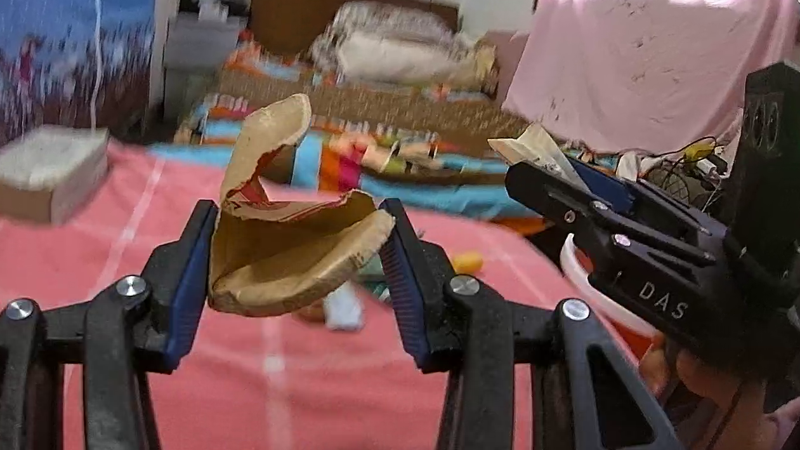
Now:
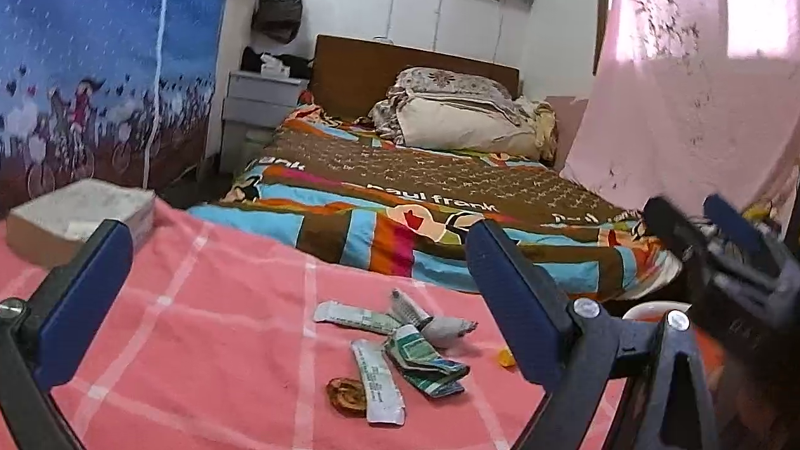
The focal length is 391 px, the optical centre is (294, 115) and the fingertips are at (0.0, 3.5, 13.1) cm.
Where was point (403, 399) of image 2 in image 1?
[360, 307]
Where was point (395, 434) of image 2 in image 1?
[356, 338]
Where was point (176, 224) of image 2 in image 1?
[130, 163]
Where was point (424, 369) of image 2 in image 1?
[376, 279]
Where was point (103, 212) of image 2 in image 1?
[62, 158]
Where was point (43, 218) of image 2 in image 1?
[6, 174]
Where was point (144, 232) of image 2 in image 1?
[100, 174]
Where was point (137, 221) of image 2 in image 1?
[93, 163]
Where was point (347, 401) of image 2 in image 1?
[308, 310]
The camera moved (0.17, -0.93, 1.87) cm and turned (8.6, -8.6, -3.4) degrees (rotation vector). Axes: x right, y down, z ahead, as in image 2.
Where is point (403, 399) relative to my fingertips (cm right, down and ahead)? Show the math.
In image 1: (360, 307)
Lens distortion: too large to triangulate
Estimated depth ≈ 17.5 cm
Right of the camera ≈ 6.3 cm
Down from the camera ≈ 16.4 cm
From the fingertips = (right, down, depth) − fingertips = (6.3, 16.4, 17.5) − (0.0, 3.5, 13.1) = (6.3, 12.9, 4.4) cm
Between the fingers? no
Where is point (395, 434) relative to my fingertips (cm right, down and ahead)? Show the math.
In image 1: (356, 338)
Lens distortion: too large to triangulate
Estimated depth ≈ 14.5 cm
Right of the camera ≈ 5.2 cm
Down from the camera ≈ 16.4 cm
From the fingertips = (right, down, depth) − fingertips = (5.2, 16.4, 14.5) − (0.0, 3.5, 13.1) = (5.2, 12.9, 1.4) cm
Between the fingers? no
